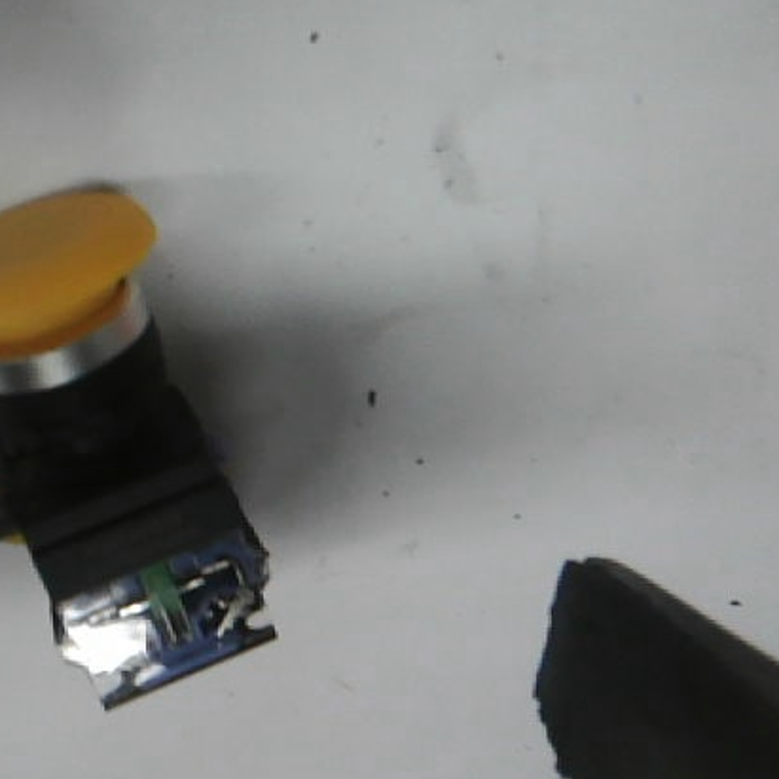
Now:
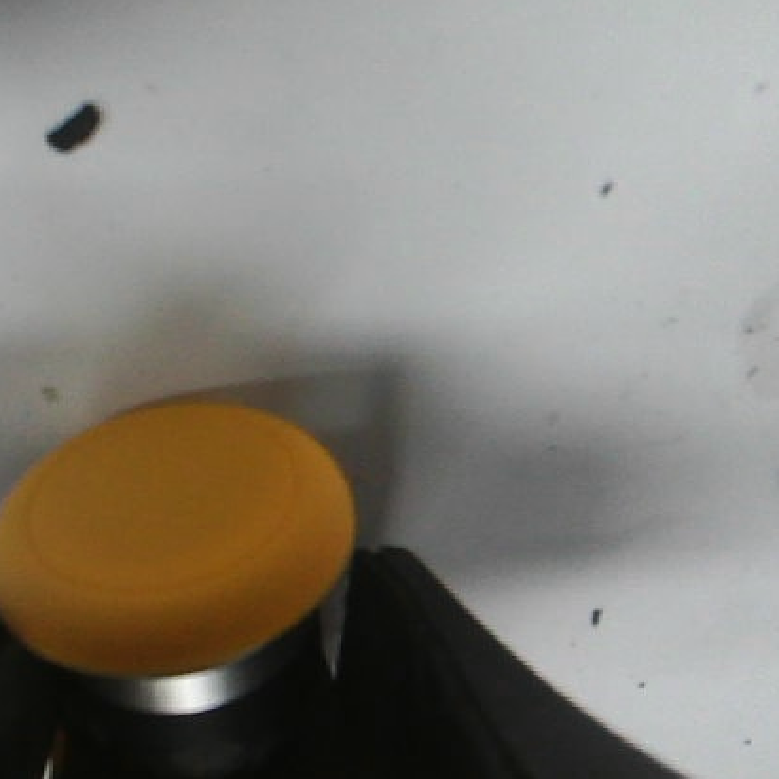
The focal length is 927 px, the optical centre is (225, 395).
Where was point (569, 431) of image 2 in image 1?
[323, 234]
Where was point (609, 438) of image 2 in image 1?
[353, 240]
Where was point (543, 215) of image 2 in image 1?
[274, 58]
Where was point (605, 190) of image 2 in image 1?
[313, 38]
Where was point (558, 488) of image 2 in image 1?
[322, 283]
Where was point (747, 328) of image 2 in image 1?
[437, 147]
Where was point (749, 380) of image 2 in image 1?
[448, 189]
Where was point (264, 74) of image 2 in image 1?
out of view
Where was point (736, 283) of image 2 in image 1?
[422, 111]
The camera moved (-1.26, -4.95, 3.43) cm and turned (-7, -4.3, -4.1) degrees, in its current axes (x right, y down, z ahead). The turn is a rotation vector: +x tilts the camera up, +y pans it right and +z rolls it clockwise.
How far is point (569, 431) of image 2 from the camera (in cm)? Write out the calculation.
Same point in image 1: (323, 234)
Lens distortion: small
Without the rotation = (323, 234) rotated by (7, 4.3, 4.1) degrees = (414, 122)
Shift in y = 122 − 431 = -309 px
Pixels from centre = 122 − 395 = -273 px
Depth = (focal length × move down − pixels from centre × move ahead) / shift = (927 × (-4.95) − (-273) × 3.43) / (-309) = (-4588.65 − (-936.39)) / (-309) = -3652.26 / (-309) = 11.8 cm
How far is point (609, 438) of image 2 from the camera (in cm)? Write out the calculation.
Same point in image 1: (353, 240)
Lens distortion: small
Without the rotation = (353, 240) rotated by (7, 4.3, 4.1) degrees = (445, 130)
Shift in y = 130 − 438 = -308 px
Pixels from centre = 130 − 395 = -265 px
Depth = (focal length × move down − pixels from centre × move ahead) / shift = (927 × (-4.95) − (-265) × 3.43) / (-308) = (-4588.65 − (-908.95)) / (-308) = -3679.7 / (-308) = 11.9 cm
